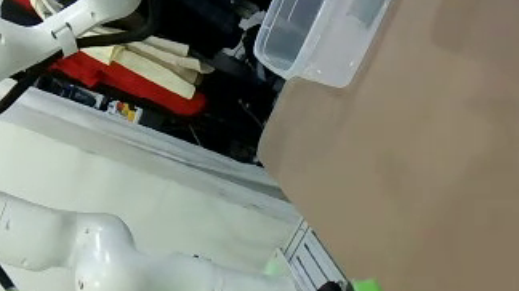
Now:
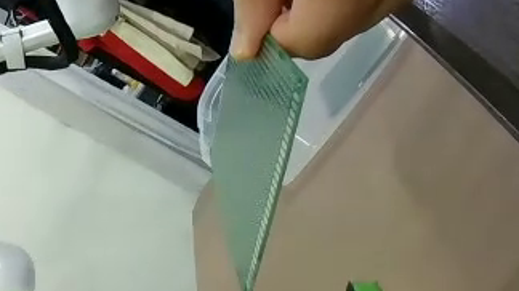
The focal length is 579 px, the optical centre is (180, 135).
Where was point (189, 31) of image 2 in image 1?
[185, 48]
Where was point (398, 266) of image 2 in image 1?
[459, 81]
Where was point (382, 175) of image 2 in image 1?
[424, 42]
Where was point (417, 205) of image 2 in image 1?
[458, 43]
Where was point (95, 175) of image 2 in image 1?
[123, 195]
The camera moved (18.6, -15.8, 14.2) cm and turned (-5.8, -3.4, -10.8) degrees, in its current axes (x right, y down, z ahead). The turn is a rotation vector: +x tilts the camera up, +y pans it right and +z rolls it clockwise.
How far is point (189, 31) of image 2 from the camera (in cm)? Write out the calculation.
In image 1: (185, 48)
Lens distortion: small
With the camera's turn undone = (185, 48) rotated by (5.8, 3.4, 10.8) degrees = (242, -7)
Shift in x = 242 - 189 = 53 px
Pixels from centre = 242 - 180 = 62 px
Depth = (focal length · move right - pixels from centre · move ahead) / shift = (579 · 18.6 - 62 · 14.2) / 53 = (10769.4 - 880.4) / 53 = 9889 / 53 = 186.6 cm
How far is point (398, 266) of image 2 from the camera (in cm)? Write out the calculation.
In image 1: (459, 81)
Lens distortion: too large to triangulate
Depth ≈ 42.3 cm
